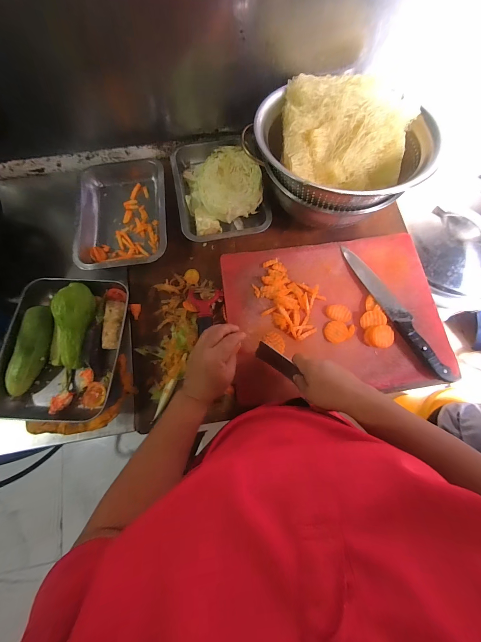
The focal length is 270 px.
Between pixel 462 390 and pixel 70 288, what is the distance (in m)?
2.207

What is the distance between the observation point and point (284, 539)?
186 mm

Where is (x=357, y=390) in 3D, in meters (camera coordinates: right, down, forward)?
(0.155, 0.091, 0.354)

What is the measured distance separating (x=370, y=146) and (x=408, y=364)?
396 mm

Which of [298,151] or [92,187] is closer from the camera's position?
[298,151]

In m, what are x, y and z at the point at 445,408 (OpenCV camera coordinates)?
(0.698, 0.297, 0.913)

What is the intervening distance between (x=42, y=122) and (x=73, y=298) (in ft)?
1.538

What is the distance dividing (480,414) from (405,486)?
0.908 meters

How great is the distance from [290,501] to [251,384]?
269 millimetres

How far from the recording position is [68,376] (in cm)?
49.3

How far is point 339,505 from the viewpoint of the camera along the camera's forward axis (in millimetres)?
200

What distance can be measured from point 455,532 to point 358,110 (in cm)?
58.5

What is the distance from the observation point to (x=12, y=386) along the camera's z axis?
45.9cm

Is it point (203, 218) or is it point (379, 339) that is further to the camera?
point (203, 218)

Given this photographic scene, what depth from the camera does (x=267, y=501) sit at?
21.1 centimetres

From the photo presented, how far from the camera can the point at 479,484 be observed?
0.281m

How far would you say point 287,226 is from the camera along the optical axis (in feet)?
1.893

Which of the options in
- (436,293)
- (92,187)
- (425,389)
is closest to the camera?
(92,187)

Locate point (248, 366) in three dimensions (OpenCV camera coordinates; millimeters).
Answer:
(14, 82, 488)

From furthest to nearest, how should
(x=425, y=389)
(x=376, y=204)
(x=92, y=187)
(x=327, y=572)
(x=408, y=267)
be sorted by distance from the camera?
(x=425, y=389), (x=92, y=187), (x=408, y=267), (x=376, y=204), (x=327, y=572)

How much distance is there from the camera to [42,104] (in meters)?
0.604

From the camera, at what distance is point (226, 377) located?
0.395 metres

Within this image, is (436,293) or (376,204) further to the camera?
(436,293)
